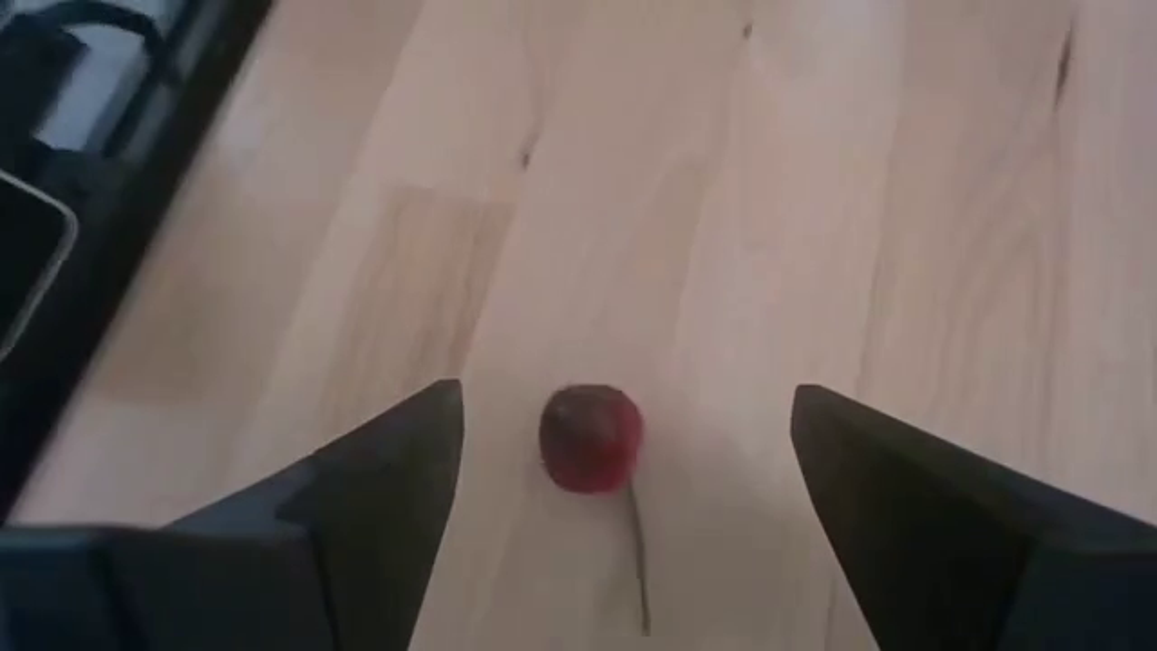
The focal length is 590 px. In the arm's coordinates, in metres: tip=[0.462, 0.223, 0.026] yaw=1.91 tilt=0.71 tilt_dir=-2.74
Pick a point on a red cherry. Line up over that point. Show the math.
Red cherry: at (590, 436)
Spot straight below the gripper: (631, 432)
Error right in the picture ≈ -0.009 m
Error up in the picture ≈ -0.001 m
Picture right, in the arm's axes = (cos(yaw), sin(yaw)) = (cos(1.91), sin(1.91)) = (-0.333, 0.943)
Picture up, in the arm's axes = (-sin(yaw), cos(yaw)) = (-0.943, -0.333)
Move = error right × picture right + error up × picture up = -0.009 × (-0.333, 0.943) + (-0.001) × (-0.943, -0.333) = (0.004, -0.008) m
Goal = tip + move = (0.462, 0.223) + (0.004, -0.008) = (0.466, 0.215) m
Length of the move = √(0.004² + (-0.008)²) = 0.009 m
Already lined up (within 0.02 m)? 0.009 < 0.02, so yes
